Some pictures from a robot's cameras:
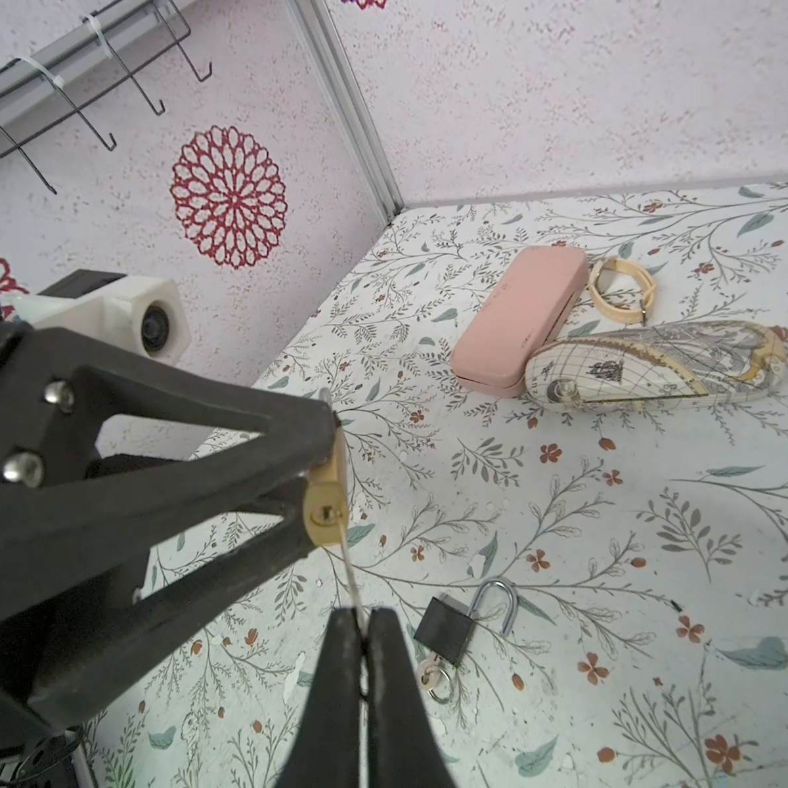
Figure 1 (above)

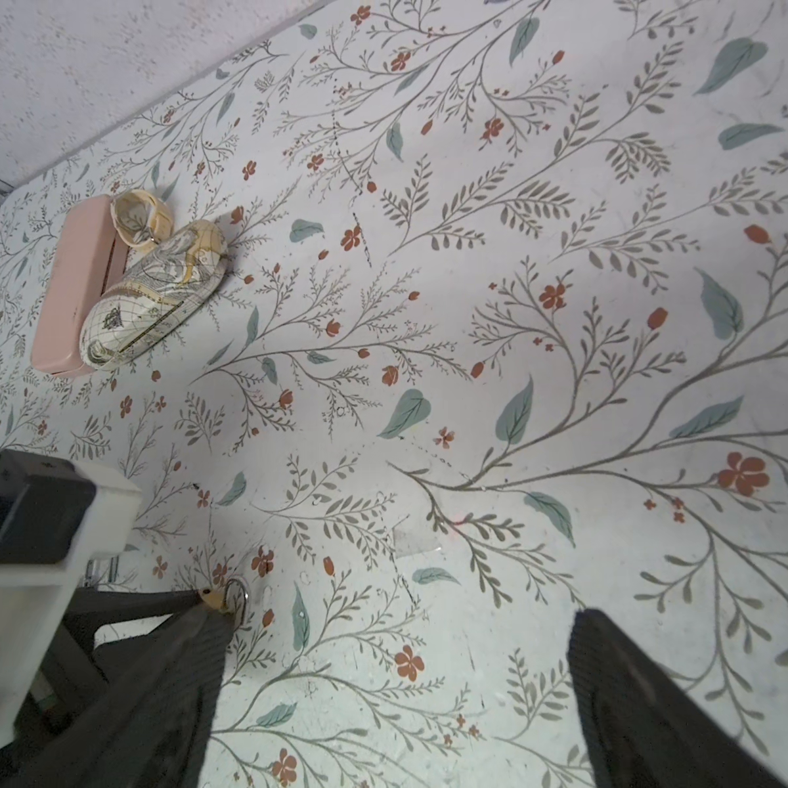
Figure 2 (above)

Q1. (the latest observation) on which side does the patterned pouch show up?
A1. Left.

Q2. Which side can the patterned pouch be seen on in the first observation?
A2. Right.

